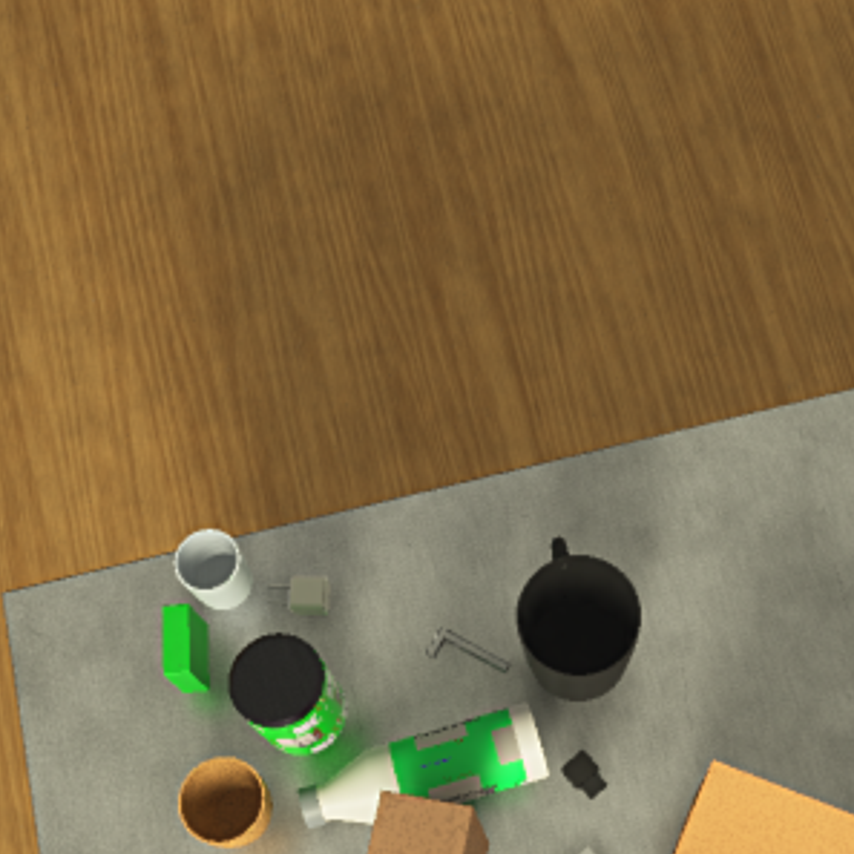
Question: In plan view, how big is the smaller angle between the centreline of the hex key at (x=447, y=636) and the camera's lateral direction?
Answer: approx. 31°

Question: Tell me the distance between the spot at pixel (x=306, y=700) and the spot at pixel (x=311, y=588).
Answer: approx. 14.3 centimetres

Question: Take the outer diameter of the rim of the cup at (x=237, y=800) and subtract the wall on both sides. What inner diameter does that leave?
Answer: approx. 5.6 centimetres

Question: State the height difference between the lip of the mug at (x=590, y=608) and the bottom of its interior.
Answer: approx. 11.1 centimetres

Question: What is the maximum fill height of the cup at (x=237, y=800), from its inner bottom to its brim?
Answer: approx. 7.3 centimetres

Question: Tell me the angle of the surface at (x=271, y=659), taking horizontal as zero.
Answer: approx. 0°

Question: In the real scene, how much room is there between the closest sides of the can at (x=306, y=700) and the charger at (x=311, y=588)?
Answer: approx. 4.1 centimetres

